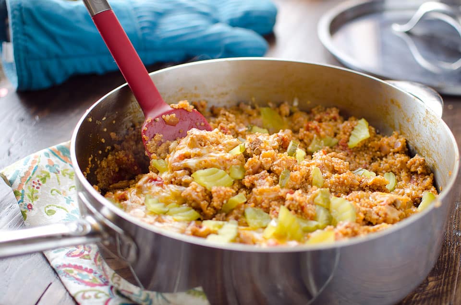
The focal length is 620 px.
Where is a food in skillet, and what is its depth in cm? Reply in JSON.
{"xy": [276, 178], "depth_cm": 45.7}
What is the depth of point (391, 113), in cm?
51.3
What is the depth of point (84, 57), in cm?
64.9
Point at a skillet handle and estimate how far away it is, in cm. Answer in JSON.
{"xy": [422, 94], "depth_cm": 50.1}
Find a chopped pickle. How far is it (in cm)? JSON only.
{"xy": [212, 178], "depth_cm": 44.8}
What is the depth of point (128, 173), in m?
0.519
